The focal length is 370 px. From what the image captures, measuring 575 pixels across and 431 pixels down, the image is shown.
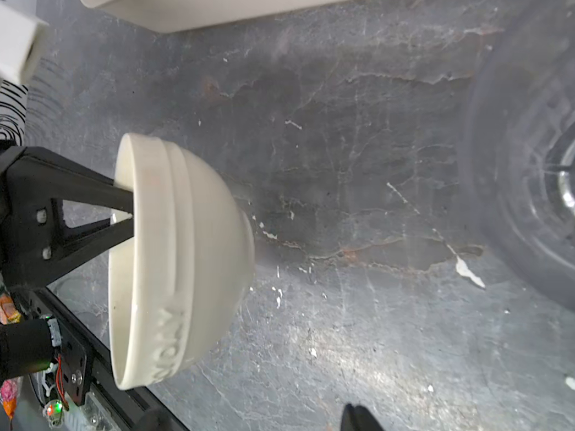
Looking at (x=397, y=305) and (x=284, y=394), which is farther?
(x=284, y=394)

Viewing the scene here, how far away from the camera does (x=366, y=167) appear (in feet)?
0.726

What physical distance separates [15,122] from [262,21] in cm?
60.4

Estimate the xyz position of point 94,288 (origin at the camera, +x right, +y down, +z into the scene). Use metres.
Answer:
(-0.231, 0.082, 0.420)

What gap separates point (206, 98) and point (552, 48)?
231mm

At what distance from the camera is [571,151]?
16.7cm

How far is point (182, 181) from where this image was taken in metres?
0.155

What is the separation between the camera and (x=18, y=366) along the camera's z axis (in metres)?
0.414

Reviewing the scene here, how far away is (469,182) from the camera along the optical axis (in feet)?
0.620

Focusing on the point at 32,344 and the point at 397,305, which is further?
the point at 32,344

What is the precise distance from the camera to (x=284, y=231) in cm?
25.5

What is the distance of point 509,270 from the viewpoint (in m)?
0.178

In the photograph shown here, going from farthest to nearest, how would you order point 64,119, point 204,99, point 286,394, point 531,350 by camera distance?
point 64,119 → point 204,99 → point 286,394 → point 531,350

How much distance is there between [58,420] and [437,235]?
0.488m

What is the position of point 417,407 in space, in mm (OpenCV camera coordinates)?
(67, 94, 200)

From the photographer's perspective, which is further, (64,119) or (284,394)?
(64,119)

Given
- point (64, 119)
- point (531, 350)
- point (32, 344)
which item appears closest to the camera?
point (531, 350)

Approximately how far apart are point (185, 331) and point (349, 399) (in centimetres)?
12.4

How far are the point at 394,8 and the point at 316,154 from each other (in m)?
0.088

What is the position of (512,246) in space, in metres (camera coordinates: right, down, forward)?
(0.101, 0.013, 0.178)

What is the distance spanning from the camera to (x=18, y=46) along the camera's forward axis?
0.160 meters

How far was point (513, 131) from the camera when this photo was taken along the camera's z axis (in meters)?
0.179

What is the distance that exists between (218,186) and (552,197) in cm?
14.6
